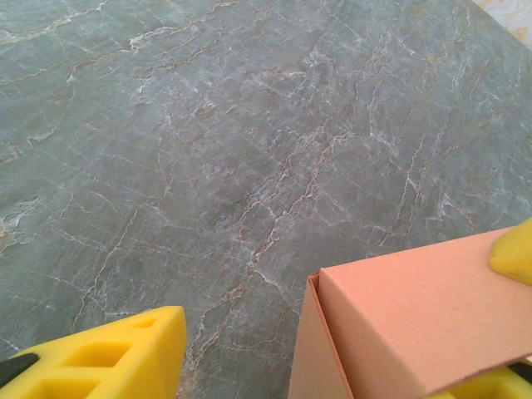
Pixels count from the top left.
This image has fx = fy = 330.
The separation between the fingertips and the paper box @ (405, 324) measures 0.039 m.
